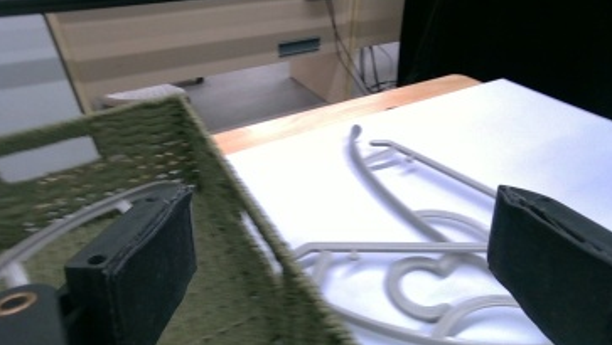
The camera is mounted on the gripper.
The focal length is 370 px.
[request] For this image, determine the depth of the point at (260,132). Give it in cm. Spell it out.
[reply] Fifty-seven centimetres
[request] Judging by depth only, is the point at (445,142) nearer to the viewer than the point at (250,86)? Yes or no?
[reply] Yes
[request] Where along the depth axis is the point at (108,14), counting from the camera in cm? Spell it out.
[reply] One hundred twenty-one centimetres
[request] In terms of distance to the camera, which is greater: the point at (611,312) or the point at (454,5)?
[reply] The point at (454,5)
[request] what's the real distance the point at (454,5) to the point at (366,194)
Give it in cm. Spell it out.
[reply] One hundred twenty-six centimetres
